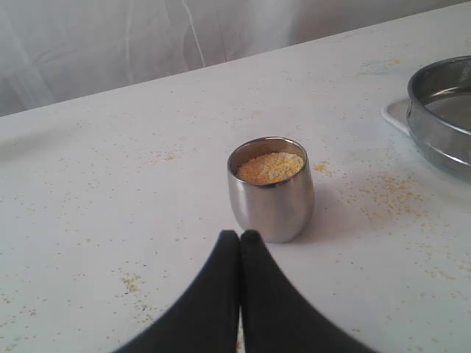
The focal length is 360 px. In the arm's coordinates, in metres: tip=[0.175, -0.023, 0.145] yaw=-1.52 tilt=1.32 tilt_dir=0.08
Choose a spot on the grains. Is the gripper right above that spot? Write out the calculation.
Grains: pixel (269, 167)
Where the gripper would land: below the picture
Offset right in the picture ≈ 0.017 m
Offset up in the picture ≈ 0.165 m
Picture right, in the arm's axes = (cos(yaw), sin(yaw)) = (cos(-1.52), sin(-1.52)) = (0.051, -0.999)
Picture up, in the arm's axes = (-sin(yaw), cos(yaw)) = (0.999, 0.051)
Move = offset right · picture right + offset up · picture up = 0.017 · (0.051, -0.999) + 0.165 · (0.999, 0.051) = (0.166, -0.009) m
Target = tip + move = (0.175, -0.023) + (0.166, -0.009) = (0.341, -0.032) m
Length of the move = √(0.166² + (-0.009)²) = 0.166 m
Lined up (within 0.02 m)? 0.166 ≥ 0.02, so no
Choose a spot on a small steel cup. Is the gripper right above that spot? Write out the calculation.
Small steel cup: pixel (272, 203)
Where the gripper would land: below the picture
Offset right in the picture ≈ 0.016 m
Offset up in the picture ≈ 0.127 m
Picture right, in the arm's axes = (cos(yaw), sin(yaw)) = (cos(-1.52), sin(-1.52)) = (0.051, -0.999)
Picture up, in the arm's axes = (-sin(yaw), cos(yaw)) = (0.999, 0.051)
Move = offset right · picture right + offset up · picture up = 0.016 · (0.051, -0.999) + 0.127 · (0.999, 0.051) = (0.128, -0.010) m
Target = tip + move = (0.175, -0.023) + (0.128, -0.010) = (0.303, -0.033) m
Length of the move = √(0.128² + (-0.010)²) = 0.128 m
Lined up (within 0.02 m)? 0.128 ≥ 0.02, so no
